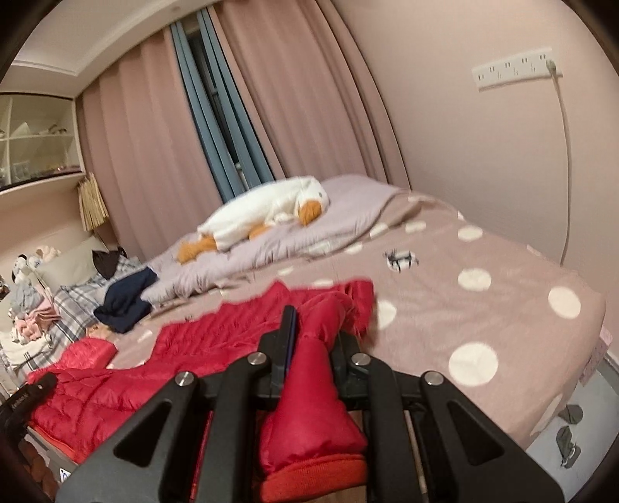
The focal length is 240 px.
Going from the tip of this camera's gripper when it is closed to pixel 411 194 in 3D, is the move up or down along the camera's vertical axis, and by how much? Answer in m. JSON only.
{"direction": "up", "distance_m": 0.238}

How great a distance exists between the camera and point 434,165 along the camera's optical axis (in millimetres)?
1137

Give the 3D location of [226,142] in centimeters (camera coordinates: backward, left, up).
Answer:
(-139.1, 55.7, 73.2)

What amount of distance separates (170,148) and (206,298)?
4.114 feet

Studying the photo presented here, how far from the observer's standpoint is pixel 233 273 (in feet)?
2.356

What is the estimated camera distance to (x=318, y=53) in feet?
3.840

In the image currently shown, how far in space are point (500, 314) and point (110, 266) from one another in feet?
5.978

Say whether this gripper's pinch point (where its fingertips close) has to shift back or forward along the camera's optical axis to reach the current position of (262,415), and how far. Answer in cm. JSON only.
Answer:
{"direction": "back", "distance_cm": 6.0}

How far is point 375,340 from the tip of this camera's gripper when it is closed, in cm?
24.6

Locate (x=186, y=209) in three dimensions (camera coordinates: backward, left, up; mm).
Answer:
(-1489, 868, 308)

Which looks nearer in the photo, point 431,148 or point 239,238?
point 239,238

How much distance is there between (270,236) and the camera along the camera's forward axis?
0.795 metres

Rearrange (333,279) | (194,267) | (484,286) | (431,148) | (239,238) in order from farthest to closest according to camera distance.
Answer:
1. (431,148)
2. (239,238)
3. (194,267)
4. (333,279)
5. (484,286)

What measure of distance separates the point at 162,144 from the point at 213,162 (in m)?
0.454

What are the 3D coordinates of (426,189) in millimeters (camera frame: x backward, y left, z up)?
(-1333, -731, 403)

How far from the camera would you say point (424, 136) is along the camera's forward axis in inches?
43.05

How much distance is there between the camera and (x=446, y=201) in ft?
3.756

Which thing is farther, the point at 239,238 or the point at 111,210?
the point at 111,210

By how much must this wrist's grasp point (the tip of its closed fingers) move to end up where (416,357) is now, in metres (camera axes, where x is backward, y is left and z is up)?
(-0.144, -0.141, -0.103)

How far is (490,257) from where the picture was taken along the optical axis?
0.374 meters

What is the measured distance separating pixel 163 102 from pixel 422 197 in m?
1.737

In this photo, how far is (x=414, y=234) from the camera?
23.31 inches

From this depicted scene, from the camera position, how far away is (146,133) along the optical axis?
1.258 m

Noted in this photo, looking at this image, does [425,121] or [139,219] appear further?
[139,219]

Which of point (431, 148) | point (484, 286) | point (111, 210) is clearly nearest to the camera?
point (484, 286)

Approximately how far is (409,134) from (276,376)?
1528 mm

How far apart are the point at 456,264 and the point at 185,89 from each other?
5.934ft
